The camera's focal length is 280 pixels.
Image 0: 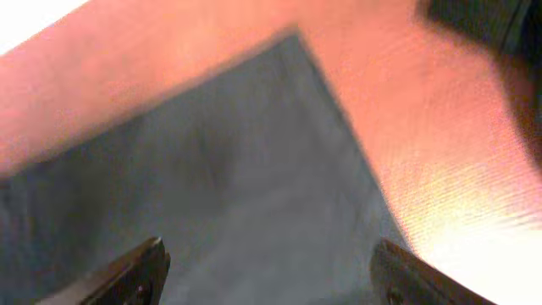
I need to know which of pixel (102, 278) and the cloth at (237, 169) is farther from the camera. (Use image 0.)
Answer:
cloth at (237, 169)
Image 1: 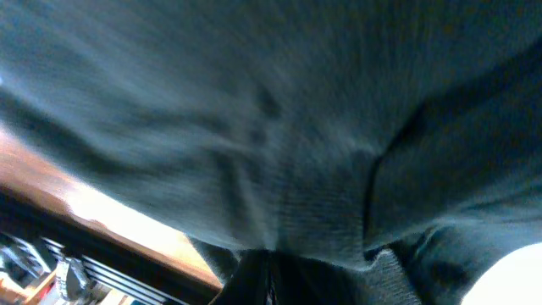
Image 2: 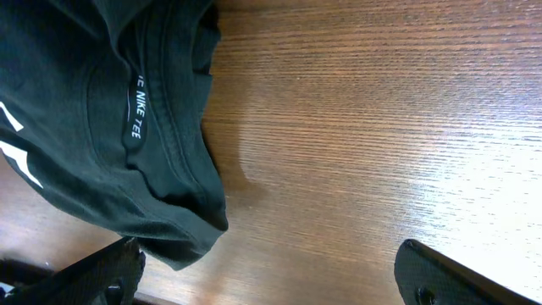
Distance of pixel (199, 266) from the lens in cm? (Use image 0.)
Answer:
24.1
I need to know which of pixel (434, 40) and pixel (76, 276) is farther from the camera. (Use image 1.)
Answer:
pixel (76, 276)
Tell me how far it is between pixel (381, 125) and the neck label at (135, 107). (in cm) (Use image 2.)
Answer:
14.0
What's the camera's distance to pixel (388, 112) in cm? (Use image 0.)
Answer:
22.8
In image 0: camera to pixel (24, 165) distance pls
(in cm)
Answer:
29.6
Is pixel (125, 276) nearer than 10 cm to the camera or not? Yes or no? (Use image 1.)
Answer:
no
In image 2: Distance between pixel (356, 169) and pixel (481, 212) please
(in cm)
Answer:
7.6
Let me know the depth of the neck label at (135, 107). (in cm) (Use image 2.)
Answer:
15.2
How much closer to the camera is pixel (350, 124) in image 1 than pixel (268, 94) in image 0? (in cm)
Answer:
17.3
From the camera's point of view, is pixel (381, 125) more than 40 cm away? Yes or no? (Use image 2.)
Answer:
no
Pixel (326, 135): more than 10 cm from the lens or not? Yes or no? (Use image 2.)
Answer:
yes
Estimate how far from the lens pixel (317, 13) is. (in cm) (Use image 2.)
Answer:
14.7
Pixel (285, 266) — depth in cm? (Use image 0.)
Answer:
22.6
